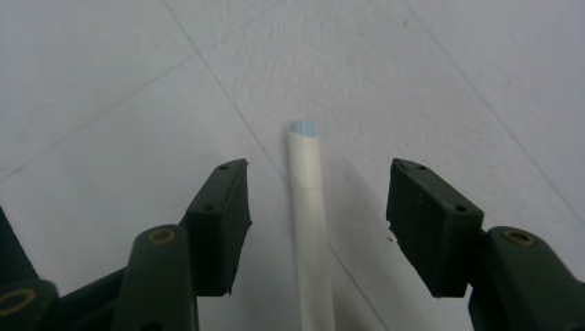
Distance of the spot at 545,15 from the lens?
I'd estimate 0.137 meters.
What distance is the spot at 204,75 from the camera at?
0.136 meters, roughly.
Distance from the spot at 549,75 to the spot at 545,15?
Straight line: 0.028 meters.
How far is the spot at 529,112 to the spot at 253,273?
Roughly 0.140 meters.
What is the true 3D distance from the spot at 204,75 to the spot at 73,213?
Straight line: 0.084 meters.
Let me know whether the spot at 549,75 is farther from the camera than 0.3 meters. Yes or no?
no
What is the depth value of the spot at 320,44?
It's about 0.137 meters away.
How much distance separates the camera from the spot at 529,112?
That's 0.132 meters.
